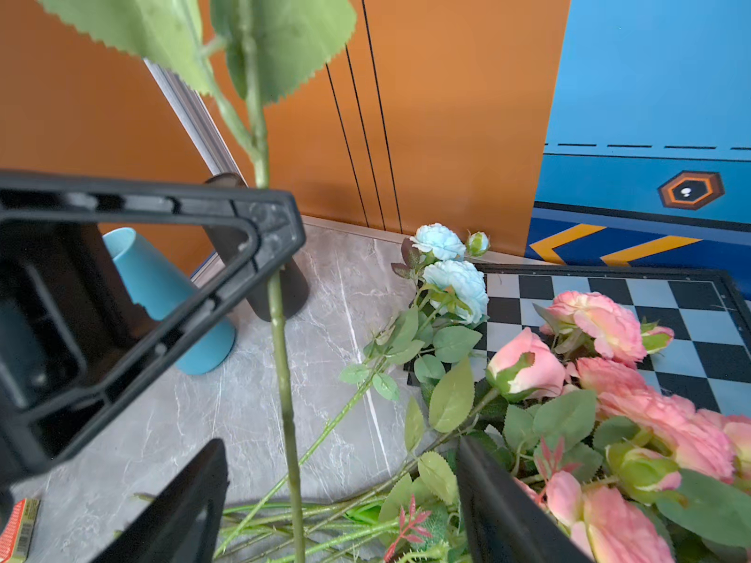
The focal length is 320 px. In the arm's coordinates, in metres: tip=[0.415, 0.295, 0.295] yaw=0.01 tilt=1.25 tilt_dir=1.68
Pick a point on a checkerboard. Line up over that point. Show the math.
Checkerboard: at (680, 341)
Where the gripper would land: (415, 542)
Gap right in the picture ≈ 0.269 m
Gap up in the picture ≈ 0.143 m
Picture right, in the arm's axes = (cos(yaw), sin(yaw)) = (cos(0.01), sin(0.01)) = (1.000, 0.010)
Picture up, in the arm's axes = (-sin(yaw), cos(yaw)) = (-0.010, 1.000)
Move = gap right * picture right + gap up * picture up = 0.269 * (1.000, 0.010) + 0.143 * (-0.010, 1.000) = (0.268, 0.146) m
New position = tip + move = (0.415, 0.295) + (0.268, 0.146) = (0.683, 0.441) m
Length of the move = sqrt(0.268^2 + 0.146^2) = 0.305 m
Lined up already (within 0.02 m)? 0.305 >= 0.02, so no
